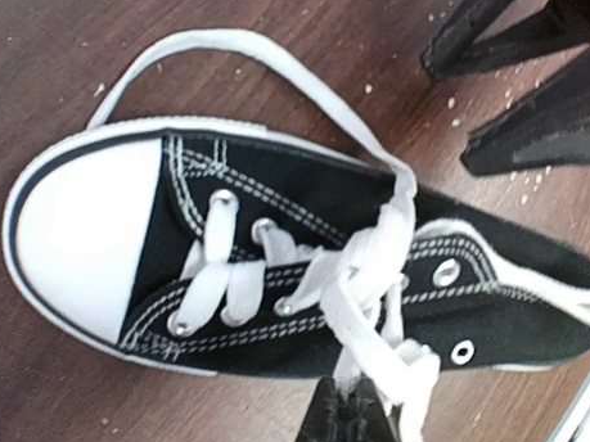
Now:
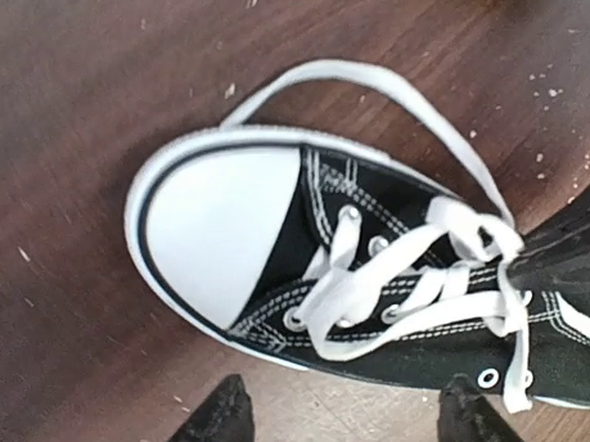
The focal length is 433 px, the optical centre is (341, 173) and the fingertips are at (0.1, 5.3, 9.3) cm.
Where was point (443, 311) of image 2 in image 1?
[345, 295]
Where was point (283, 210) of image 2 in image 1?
[148, 206]
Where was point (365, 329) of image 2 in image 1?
[261, 324]
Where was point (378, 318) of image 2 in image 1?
[270, 311]
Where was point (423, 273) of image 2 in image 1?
[313, 257]
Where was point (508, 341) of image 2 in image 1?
[439, 312]
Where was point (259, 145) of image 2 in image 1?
[118, 141]
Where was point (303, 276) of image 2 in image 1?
[181, 276]
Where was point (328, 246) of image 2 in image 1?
[201, 238]
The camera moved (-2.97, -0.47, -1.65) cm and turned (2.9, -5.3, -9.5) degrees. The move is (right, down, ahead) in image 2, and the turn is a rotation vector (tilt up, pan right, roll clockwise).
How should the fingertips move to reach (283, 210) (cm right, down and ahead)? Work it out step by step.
Match in image 1: (148, 206)
Lens distortion: too large to triangulate
Depth by eye ≈ 14.6 cm
Right of the camera = (x − centre x) × depth / focal length = (283 − 341) × 14.6 / 433 = -2.0 cm
Down from the camera = (y − centre y) × depth / focal length = (210 − 173) × 14.6 / 433 = 1.2 cm
From the fingertips = (right, down, depth) − fingertips = (-2.0, 1.2, 14.6) − (0.1, 5.3, 9.3) = (-2.1, -4.1, 5.3) cm
Between the fingers? no
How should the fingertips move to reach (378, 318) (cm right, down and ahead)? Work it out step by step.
Match in image 1: (270, 311)
Lens distortion: small
Without the rotation = (270, 311) rotated by (-2.9, 5.3, 9.5) degrees = (286, 323)
Shift in x = 286 − 378 = -92 px
Pixels from centre = 286 − 341 = -55 px
Depth = (focal length × move right − pixels from centre × move ahead) / shift = (433 × (-2.97) − (-55) × (-1.65)) / (-92) = (-1286.01 − 90.75) / (-92) = -1376.76 / (-92) = 15.0 cm
Right of the camera ≈ 1.3 cm
Down from the camera ≈ 5.2 cm
From the fingertips = (right, down, depth) − fingertips = (1.3, 5.2, 15.0) − (0.1, 5.3, 9.3) = (1.2, -0.1, 5.7) cm
Between the fingers? no
